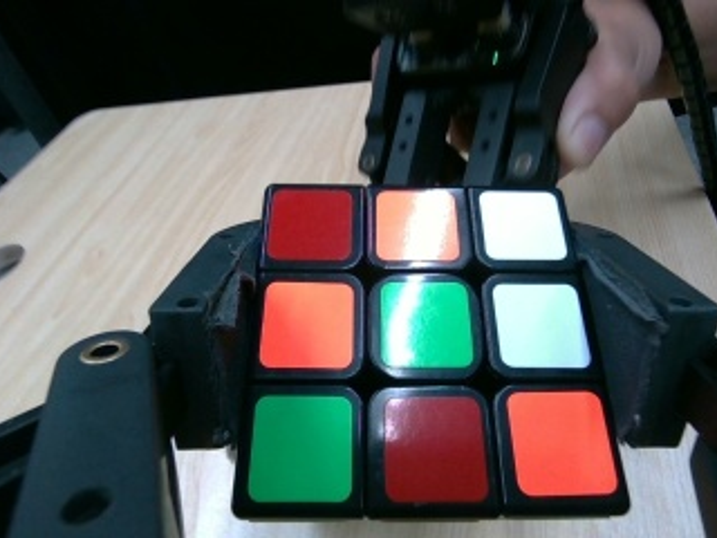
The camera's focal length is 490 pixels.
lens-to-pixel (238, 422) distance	81 mm.
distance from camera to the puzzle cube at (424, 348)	82 mm.
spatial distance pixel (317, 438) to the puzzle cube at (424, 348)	23 mm.
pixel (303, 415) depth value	79 mm.
